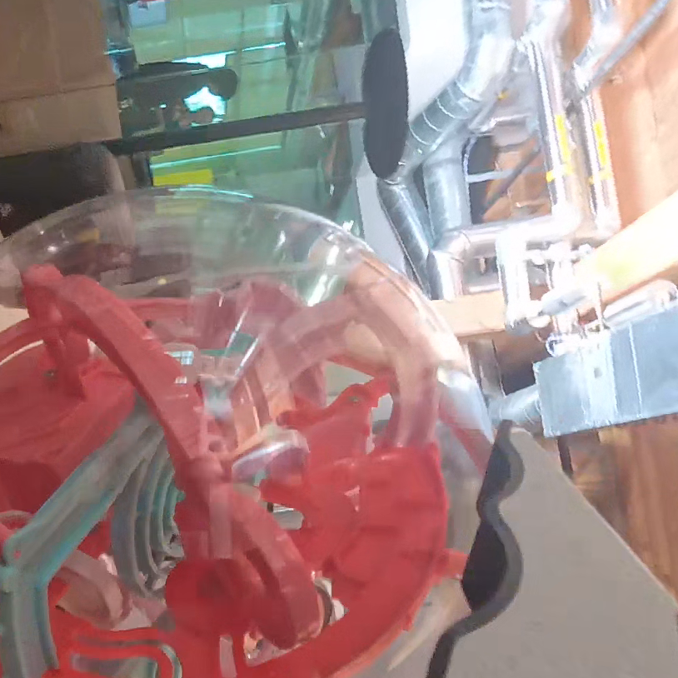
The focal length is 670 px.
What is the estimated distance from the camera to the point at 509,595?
0.09 m

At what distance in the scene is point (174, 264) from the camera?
148 millimetres

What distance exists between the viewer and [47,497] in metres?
0.12

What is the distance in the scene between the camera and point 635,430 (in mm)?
3416

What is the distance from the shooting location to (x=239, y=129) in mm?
2214

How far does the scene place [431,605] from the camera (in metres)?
0.13

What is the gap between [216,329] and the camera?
0.14 metres

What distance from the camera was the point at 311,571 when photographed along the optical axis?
12.4 centimetres
